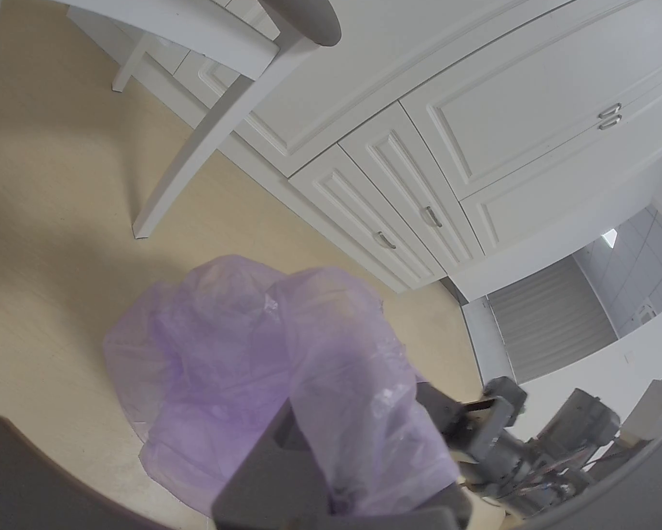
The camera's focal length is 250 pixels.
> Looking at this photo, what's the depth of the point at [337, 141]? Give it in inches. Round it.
23 in
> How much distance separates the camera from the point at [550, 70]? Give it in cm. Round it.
36 cm
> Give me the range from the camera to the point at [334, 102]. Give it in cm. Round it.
49 cm
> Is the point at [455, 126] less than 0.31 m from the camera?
No
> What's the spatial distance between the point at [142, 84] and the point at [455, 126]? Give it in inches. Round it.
32 in
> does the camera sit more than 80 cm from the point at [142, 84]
No
